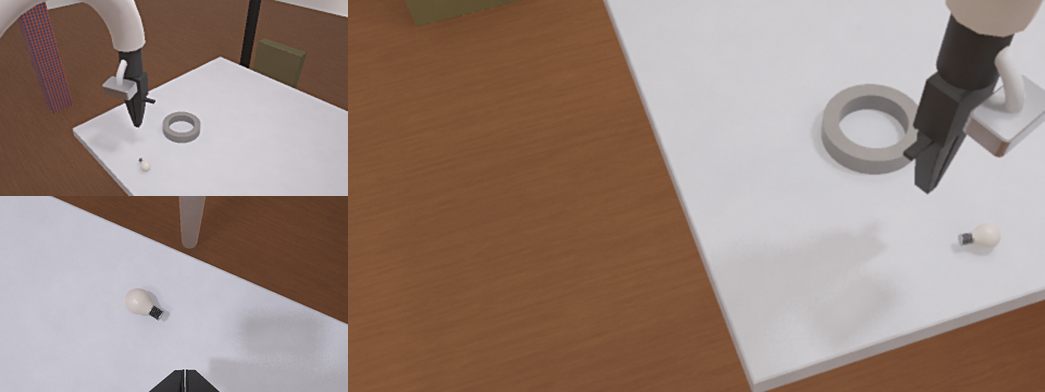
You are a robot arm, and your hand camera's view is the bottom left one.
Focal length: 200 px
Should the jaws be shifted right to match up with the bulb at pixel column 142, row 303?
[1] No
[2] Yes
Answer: 1
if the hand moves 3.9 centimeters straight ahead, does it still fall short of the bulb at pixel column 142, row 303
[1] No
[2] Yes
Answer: 2
